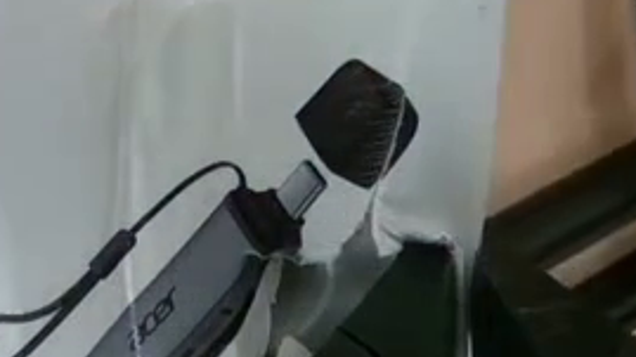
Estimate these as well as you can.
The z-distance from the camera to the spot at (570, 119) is 0.295 meters.
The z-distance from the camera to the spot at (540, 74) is 0.282 meters.
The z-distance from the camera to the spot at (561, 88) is 0.288 meters.
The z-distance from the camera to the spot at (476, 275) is 0.092 meters.
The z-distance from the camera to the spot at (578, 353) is 0.069 meters.
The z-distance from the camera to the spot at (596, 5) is 0.280 meters.
